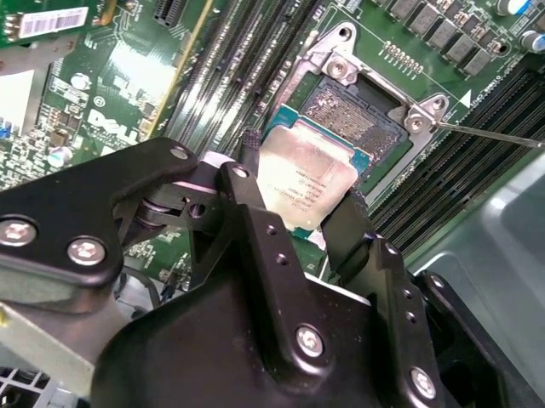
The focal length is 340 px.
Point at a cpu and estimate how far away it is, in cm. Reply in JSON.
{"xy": [306, 182], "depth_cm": 14.4}
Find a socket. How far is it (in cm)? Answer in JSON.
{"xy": [358, 115], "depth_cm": 16.1}
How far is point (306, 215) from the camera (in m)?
0.154
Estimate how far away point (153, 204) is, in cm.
10.1
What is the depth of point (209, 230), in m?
0.110
